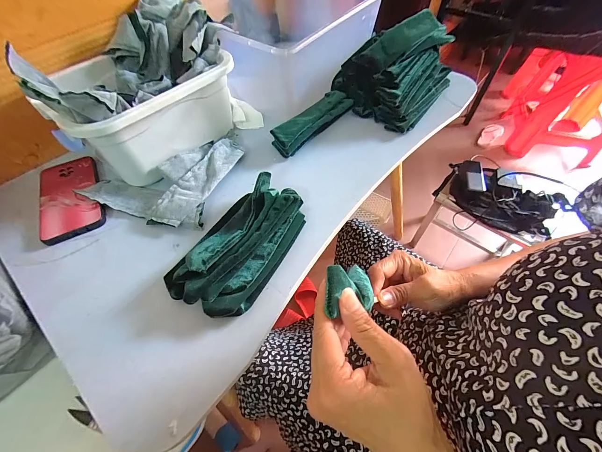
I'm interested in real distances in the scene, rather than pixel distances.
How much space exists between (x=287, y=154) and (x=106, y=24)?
351 millimetres

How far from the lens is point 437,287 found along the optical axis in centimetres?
29.1

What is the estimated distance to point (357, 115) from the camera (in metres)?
0.507

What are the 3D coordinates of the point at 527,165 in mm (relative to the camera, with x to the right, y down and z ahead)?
(1111, -297, 1308)

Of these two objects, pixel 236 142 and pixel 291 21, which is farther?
pixel 291 21

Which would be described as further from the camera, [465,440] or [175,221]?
[175,221]

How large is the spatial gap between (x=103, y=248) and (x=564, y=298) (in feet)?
1.567

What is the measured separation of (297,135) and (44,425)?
490mm

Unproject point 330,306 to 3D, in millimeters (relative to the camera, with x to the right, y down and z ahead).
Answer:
(22, 61, 204)

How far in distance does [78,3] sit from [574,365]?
26.66 inches

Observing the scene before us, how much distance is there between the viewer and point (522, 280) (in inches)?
8.52

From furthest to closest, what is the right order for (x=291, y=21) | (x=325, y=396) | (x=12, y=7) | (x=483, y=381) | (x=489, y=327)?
(x=291, y=21) > (x=12, y=7) > (x=489, y=327) > (x=483, y=381) > (x=325, y=396)

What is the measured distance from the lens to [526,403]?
168 millimetres

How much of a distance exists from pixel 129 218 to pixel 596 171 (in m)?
1.849

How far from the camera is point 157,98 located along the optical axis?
340 mm

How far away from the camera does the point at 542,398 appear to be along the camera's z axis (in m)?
0.164

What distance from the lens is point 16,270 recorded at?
1.084 ft

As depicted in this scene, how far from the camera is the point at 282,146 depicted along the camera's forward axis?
432mm

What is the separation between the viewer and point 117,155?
14.23 inches

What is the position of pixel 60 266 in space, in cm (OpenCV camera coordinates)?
(-30.4, 5.2, 33.7)

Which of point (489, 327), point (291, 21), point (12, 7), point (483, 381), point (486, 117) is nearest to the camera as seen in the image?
point (483, 381)

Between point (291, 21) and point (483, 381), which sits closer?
point (483, 381)

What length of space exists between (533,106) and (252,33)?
61.57 inches
